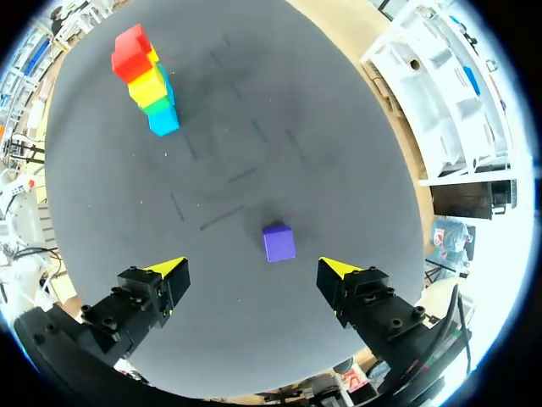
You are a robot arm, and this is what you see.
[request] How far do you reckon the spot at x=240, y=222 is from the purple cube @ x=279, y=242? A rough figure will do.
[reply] roughly 5 centimeters
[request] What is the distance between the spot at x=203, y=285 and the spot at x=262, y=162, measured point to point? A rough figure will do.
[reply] roughly 17 centimeters
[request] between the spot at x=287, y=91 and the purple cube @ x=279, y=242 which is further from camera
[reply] the spot at x=287, y=91
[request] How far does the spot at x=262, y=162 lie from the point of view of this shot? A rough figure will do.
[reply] roughly 21 centimeters
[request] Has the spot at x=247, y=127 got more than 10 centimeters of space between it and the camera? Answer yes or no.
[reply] yes
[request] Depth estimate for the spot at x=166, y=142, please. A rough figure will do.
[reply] roughly 20 centimeters
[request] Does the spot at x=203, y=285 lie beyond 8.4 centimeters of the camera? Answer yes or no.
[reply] yes
